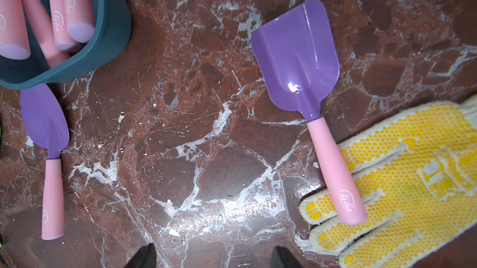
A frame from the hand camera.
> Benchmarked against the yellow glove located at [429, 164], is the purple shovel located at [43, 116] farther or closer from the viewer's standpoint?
Farther.
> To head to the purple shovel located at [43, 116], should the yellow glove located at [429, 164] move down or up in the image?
Up.
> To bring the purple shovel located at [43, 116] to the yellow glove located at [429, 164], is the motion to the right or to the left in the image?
Right.
